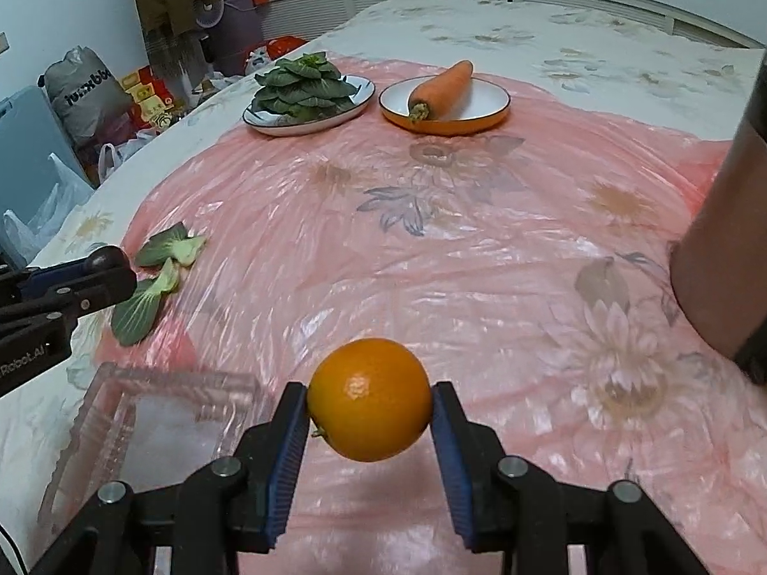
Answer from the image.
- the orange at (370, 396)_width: 0.035 m
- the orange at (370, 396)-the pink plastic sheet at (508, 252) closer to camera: the orange
